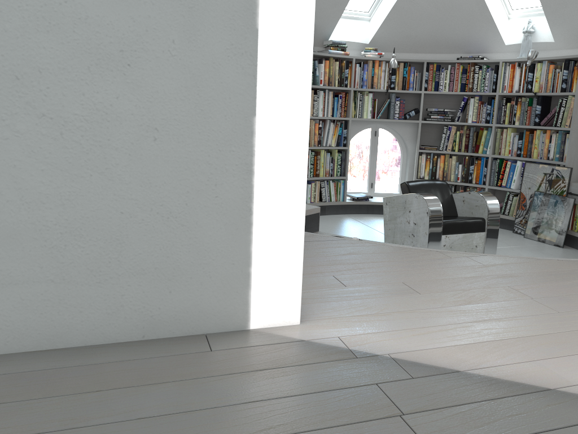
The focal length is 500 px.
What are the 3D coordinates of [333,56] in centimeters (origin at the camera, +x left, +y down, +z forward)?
(-56, -182, 625)

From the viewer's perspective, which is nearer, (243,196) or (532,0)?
(243,196)

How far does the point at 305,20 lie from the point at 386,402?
1.01 m

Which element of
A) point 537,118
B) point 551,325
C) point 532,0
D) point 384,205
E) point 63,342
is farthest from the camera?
point 532,0

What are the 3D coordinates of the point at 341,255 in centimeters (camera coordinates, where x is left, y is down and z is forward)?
(-25, 25, 233)

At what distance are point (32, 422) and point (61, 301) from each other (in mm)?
359

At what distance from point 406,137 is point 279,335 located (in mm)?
5872

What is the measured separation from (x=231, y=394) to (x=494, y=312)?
1006 mm

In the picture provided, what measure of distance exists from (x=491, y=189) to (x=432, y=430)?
5.88 meters

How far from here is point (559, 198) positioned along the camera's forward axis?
5504 mm

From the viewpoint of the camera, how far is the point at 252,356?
1344mm

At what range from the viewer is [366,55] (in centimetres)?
644

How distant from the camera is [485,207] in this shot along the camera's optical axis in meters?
4.62

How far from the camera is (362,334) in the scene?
150 cm

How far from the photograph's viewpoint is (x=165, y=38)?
1.28 meters

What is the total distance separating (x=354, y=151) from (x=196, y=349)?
32.3m

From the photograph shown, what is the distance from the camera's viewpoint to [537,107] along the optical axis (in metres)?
5.83

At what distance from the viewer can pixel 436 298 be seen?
1.83m

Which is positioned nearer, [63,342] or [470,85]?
[63,342]

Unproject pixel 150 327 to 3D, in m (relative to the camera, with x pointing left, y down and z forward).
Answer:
(0.39, 0.35, 1.41)

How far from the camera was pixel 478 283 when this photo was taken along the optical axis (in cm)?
201

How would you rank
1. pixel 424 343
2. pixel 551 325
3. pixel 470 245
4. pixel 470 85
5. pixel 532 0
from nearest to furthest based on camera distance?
pixel 424 343, pixel 551 325, pixel 470 245, pixel 470 85, pixel 532 0
